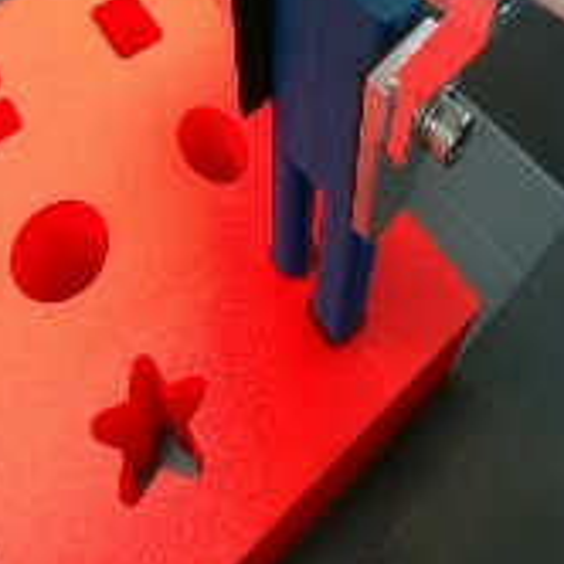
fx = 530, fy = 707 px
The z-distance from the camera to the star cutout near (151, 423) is 0.203 m.
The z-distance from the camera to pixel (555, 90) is 0.272 m.
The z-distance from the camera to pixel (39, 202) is 0.208 m.
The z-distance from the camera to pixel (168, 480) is 0.166 m.
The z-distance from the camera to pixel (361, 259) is 0.168 m.
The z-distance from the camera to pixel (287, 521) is 0.171 m.
